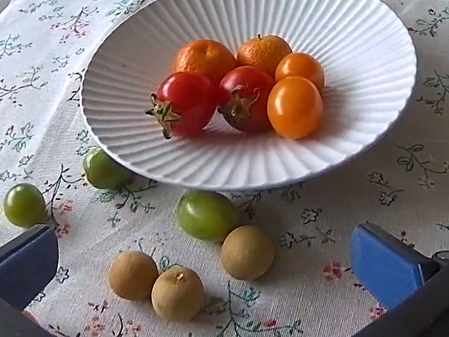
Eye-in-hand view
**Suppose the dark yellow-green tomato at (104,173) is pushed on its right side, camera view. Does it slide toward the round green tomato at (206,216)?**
no

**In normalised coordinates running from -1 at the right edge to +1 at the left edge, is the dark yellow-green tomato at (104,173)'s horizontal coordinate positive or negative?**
positive

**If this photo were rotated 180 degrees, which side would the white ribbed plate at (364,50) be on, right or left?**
left

